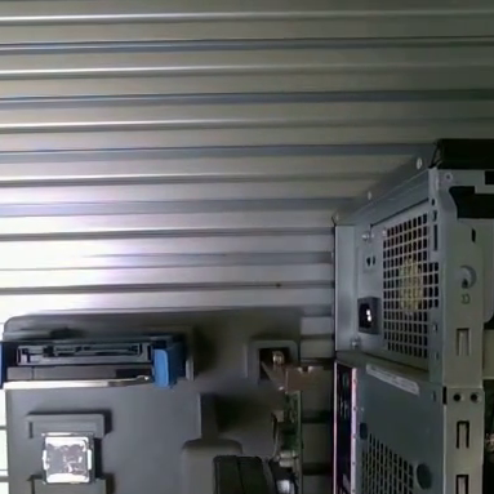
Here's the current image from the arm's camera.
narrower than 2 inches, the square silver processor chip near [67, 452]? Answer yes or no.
yes

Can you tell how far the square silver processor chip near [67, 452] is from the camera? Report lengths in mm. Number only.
360

